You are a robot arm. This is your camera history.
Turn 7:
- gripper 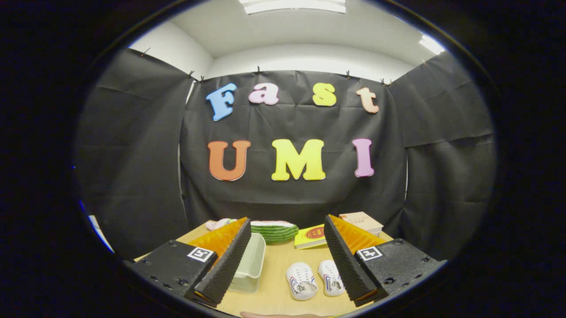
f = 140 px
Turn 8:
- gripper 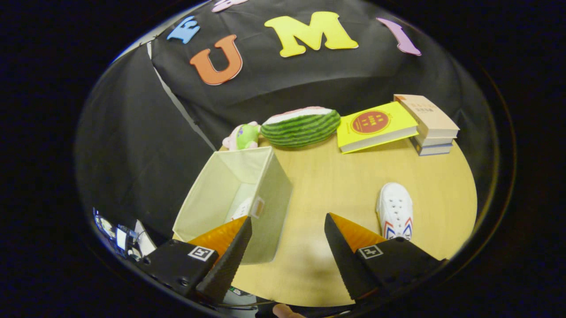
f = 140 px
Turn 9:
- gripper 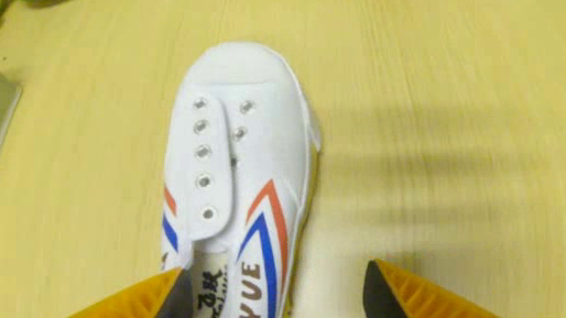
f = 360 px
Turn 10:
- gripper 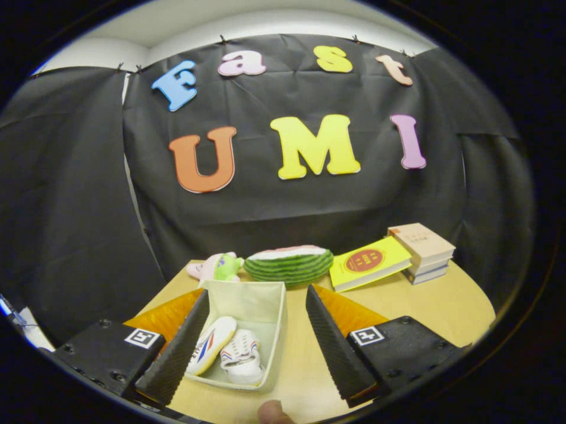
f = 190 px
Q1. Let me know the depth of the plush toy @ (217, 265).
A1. Maybe 55.6 cm.

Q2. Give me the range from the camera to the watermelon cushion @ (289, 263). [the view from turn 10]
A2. I'd say 54.3 cm.

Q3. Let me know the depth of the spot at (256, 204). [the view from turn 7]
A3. Depth: 91.8 cm.

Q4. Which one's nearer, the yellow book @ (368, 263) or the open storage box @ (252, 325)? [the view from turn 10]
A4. Should be the open storage box.

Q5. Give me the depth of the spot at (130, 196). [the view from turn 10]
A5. Close to 74.4 cm.

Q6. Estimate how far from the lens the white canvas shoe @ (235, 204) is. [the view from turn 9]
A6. It's 17.8 cm away.

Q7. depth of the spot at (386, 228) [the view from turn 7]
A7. About 88.8 cm.

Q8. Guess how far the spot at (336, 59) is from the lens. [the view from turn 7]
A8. 115.1 cm or so.

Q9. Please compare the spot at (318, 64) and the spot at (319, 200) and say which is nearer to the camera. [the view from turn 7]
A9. Should be the spot at (319, 200).

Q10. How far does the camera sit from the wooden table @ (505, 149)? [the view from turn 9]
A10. It's about 19.5 cm away.

